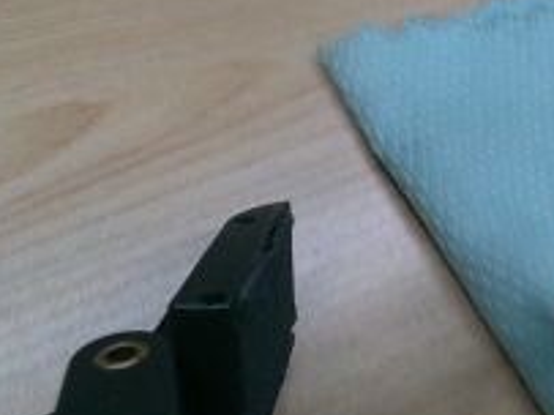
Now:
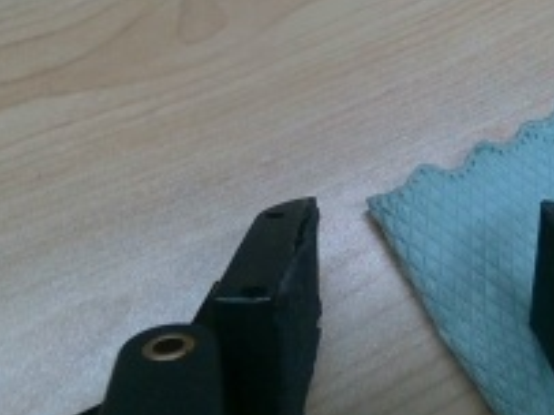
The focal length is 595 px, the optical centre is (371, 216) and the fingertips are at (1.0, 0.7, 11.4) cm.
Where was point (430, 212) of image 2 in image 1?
[370, 65]
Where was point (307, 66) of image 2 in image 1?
out of view
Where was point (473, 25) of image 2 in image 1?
out of view
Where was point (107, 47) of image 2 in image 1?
out of view
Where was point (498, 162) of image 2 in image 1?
[429, 35]
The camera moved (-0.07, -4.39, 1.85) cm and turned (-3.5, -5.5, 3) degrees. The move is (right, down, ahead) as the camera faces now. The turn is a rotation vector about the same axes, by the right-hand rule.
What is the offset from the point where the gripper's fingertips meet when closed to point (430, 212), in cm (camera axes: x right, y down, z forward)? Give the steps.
Match in image 1: (370, 65)
Lens distortion: small
Corrected for the turn = (370, 65) rotated by (3.5, 5.5, -3) degrees = (419, 24)
Shift in y = 24 − 212 = -188 px
Pixels from centre = 24 − 216 = -192 px
Depth = (focal length × move down − pixels from centre × move ahead) / shift = (595 × (-4.39) − (-192) × 1.85) / (-188) = (-2612.05 − (-355.2)) / (-188) = -2256.85 / (-188) = 12.0 cm
Right of the camera = (x − centre x) × depth / focal length = (430 − 371) × 12.0 / 595 = 1.2 cm
Down from the camera = (y − centre y) × depth / focal length = (212 − 216) × 12.0 / 595 = -0.1 cm
From the fingertips = (right, down, depth) − fingertips = (1.2, -0.1, 12.0) − (1.0, 0.7, 11.4) = (0.2, -0.8, 0.6) cm
If I closed now, would that point be between the fingertips? maybe
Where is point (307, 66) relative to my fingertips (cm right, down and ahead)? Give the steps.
Match in image 1: out of view, so can't triangulate
Depth ≈ 13.4 cm
Right of the camera = (x − centre x) × depth / focal length = (307 − 371) × 13.4 / 595 = -1.4 cm
Down from the camera = (y − centre y) × depth / focal length = (66 − 216) × 13.4 / 595 = -3.4 cm
From the fingertips = (right, down, depth) − fingertips = (-1.4, -3.4, 13.4) − (1.0, 0.7, 11.4) = (-2.4, -4.1, 2.0) cm
If I closed now, would that point be between the fingertips? no
